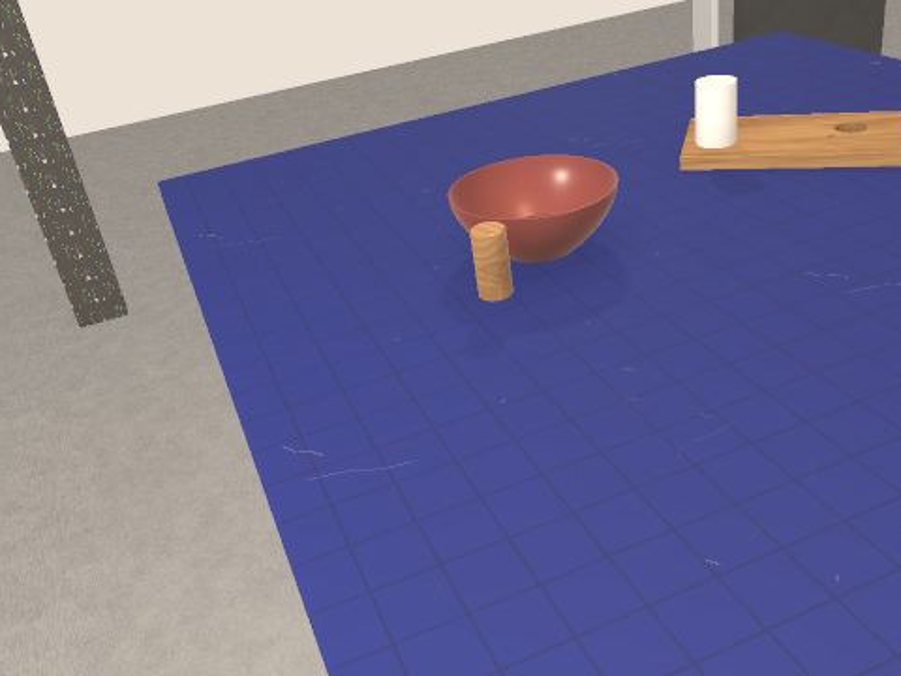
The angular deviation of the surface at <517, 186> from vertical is 31 degrees.
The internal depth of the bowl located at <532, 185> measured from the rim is 3.9 centimetres.
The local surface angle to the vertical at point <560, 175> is 25 degrees.
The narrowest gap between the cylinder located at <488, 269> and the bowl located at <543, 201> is 0.5 centimetres.
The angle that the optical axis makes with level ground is 30 degrees.
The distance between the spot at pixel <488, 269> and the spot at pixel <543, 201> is 13.3 centimetres.
